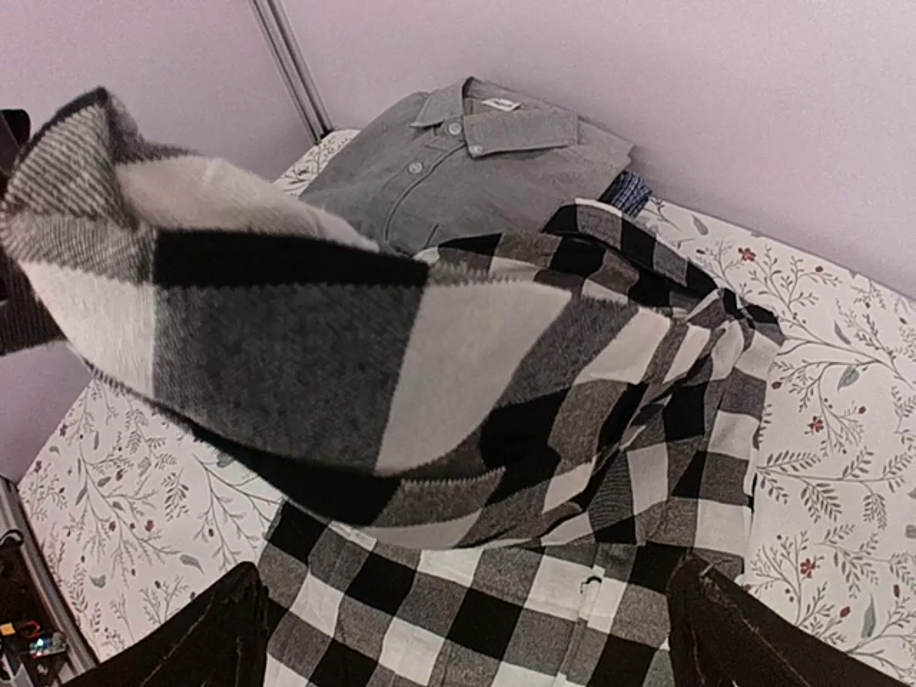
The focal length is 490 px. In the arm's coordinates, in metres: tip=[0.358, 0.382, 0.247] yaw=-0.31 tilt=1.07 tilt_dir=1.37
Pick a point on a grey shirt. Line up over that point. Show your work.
Grey shirt: pixel (458, 159)
Spot straight below the gripper: (536, 624)
Offset right in the picture: about -0.024 m
Offset up in the picture: about 0.345 m
Picture right, in the arm's axes = (cos(yaw), sin(yaw)) = (cos(-0.31), sin(-0.31)) = (0.952, -0.305)
Picture up, in the arm's axes = (-sin(yaw), cos(yaw)) = (0.305, 0.952)
Move = offset right * picture right + offset up * picture up = -0.024 * (0.952, -0.305) + 0.345 * (0.305, 0.952) = (0.082, 0.336) m
Goal = tip + move = (0.358, 0.382) + (0.082, 0.336) = (0.440, 0.718) m
Length of the move = sqrt(0.082^2 + 0.336^2) = 0.346 m
Lined up before moving (within 0.02 m)? 0.346 >= 0.02, so no
